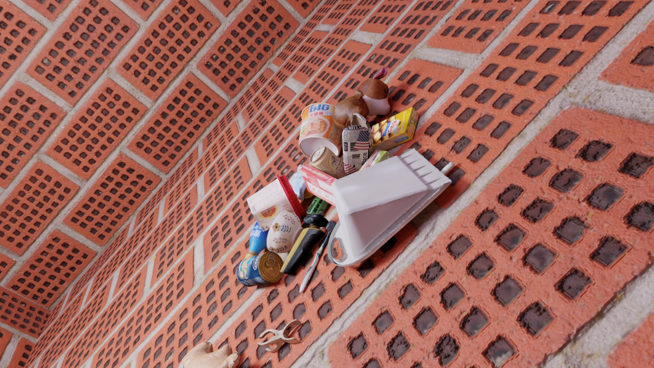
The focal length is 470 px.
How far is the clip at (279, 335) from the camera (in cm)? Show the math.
Edge pixels: (258, 337), (300, 322)
True size ≈ 9.3 cm
Size in pixels = √((300 − 258)² + (337 − 322)²) = 45 px
Depth = focal length × true size ÷ size in pixels = 470 × 9.3 ÷ 45 = 97.1 cm
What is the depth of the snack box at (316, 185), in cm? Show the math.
Edge pixels: (301, 166), (335, 205)
True size ≈ 13.0 cm
Size in pixels = √((335 − 301)² + (205 − 166)²) = 52 px
Depth = focal length × true size ÷ size in pixels = 470 × 13.0 ÷ 52 = 117.5 cm
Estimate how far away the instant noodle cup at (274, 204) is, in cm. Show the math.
Edge pixels: (277, 176), (301, 218)
True size ≈ 13.1 cm
Size in pixels = √((301 − 277)² + (218 − 176)²) = 48 px
Depth = focal length × true size ÷ size in pixels = 470 × 13.1 ÷ 48 = 128.3 cm
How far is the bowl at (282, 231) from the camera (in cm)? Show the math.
Edge pixels: (293, 212), (273, 251)
True size ≈ 11.0 cm
Size in pixels = √((293 − 273)² + (251 − 212)²) = 44 px
Depth = focal length × true size ÷ size in pixels = 470 × 11.0 ÷ 44 = 117.5 cm
